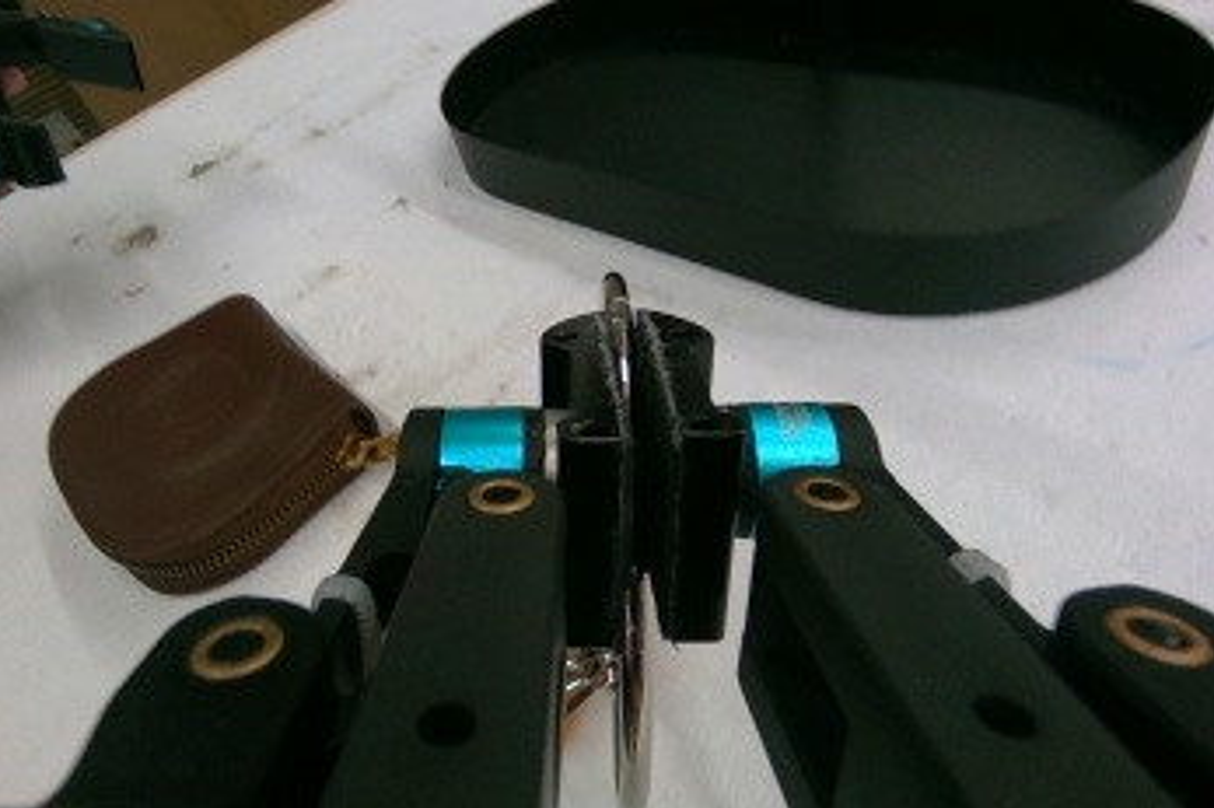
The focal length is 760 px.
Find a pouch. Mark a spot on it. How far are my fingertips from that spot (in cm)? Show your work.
Where the fingertips would meet: pixel (619, 463), depth ≈ 11.2 cm
Pouch: pixel (211, 435), depth ≈ 23.0 cm
Ahead = object depth - fingertip depth = 23.0 - 11.2 = 11.8 cm
Right of the fingertips ≈ -11.4 cm
Down from the fingertips ≈ -0.1 cm
Distance = √(ahead² + right² + down²) = √(11.8² + (-11.4)² + (-0.1)²) = 16.4 cm
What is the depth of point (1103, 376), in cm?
19.5
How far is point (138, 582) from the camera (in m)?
0.236
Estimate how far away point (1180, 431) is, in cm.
17.9
